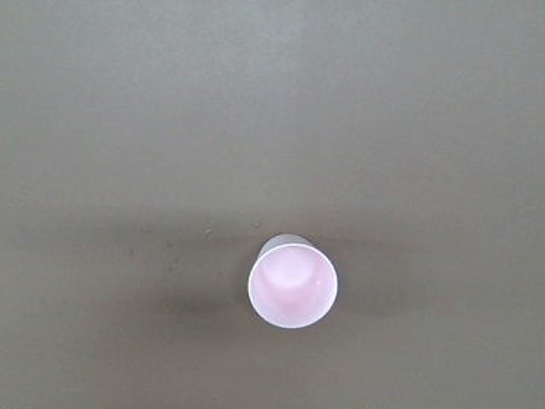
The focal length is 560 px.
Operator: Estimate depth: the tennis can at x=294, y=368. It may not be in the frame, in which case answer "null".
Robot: null
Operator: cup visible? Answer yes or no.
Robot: yes
